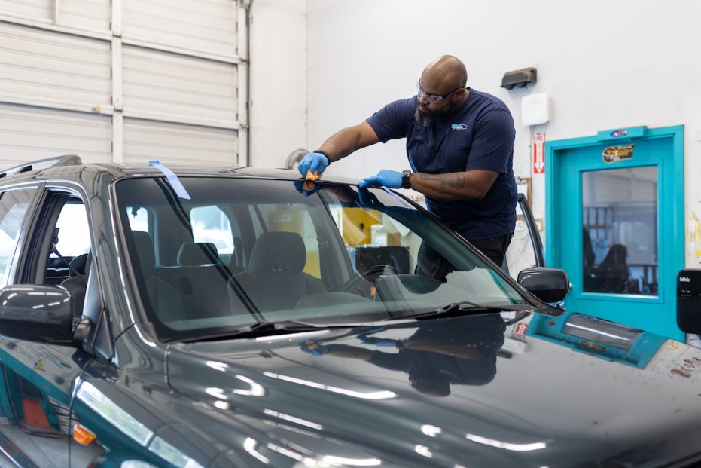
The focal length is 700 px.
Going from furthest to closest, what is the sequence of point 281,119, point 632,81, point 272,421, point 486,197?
point 281,119, point 632,81, point 486,197, point 272,421

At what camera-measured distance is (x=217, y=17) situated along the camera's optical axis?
29.2 feet

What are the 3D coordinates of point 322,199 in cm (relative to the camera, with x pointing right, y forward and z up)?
(-9, 216, 11)

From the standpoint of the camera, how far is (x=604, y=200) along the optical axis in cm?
613

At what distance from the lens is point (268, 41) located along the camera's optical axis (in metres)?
9.22

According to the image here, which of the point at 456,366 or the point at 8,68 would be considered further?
the point at 8,68

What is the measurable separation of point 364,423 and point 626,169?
216 inches

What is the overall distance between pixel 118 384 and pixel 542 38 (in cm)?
594

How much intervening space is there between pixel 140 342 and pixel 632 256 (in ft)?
17.6

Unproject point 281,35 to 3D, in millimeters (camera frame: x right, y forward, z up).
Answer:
(-920, 9287, 2635)

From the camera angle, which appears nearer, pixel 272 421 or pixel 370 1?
pixel 272 421

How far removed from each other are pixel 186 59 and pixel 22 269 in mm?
6957

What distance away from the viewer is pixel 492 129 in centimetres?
291

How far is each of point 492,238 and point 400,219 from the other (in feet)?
2.83

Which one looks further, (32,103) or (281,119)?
(281,119)

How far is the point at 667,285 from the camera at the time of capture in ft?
18.5

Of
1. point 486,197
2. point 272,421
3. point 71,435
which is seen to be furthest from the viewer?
point 486,197

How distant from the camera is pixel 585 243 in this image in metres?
6.28

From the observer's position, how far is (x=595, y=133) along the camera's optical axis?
6.05 metres

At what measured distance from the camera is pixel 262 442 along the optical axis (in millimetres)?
1049

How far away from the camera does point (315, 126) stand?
933 cm

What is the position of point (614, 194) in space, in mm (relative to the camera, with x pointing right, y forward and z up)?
(2315, 6065, 351)

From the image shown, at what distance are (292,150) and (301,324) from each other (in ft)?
26.2
